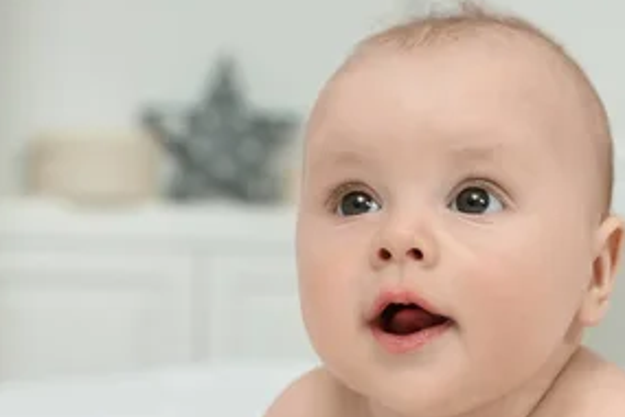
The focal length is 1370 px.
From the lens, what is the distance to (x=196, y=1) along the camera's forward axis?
267 cm

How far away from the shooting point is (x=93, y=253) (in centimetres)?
227

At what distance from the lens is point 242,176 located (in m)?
2.48

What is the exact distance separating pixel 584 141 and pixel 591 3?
2.24 metres

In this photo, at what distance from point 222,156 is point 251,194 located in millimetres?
88

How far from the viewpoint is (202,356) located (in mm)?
2333

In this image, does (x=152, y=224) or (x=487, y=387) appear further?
(x=152, y=224)

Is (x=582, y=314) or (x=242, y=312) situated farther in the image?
(x=242, y=312)

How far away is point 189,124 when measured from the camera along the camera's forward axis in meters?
2.51

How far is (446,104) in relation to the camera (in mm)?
600

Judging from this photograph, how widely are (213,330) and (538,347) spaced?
1.74 m

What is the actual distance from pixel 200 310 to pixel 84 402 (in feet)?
3.63

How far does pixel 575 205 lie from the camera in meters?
0.62

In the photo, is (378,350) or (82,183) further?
(82,183)

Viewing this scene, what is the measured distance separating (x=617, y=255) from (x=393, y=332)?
0.48 feet

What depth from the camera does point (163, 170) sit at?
2.60 meters

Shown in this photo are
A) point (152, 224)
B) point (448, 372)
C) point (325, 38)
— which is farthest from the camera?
point (325, 38)

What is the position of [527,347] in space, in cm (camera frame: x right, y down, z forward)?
(9, 6, 59)

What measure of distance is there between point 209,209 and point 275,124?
29 cm

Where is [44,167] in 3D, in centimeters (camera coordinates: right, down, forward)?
(-46, -7, 238)

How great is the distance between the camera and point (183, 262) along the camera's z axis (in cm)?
230

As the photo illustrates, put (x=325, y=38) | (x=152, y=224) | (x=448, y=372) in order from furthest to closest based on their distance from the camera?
(x=325, y=38) > (x=152, y=224) > (x=448, y=372)

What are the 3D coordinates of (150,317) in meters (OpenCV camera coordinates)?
(-0.27, 0.18, 2.30)
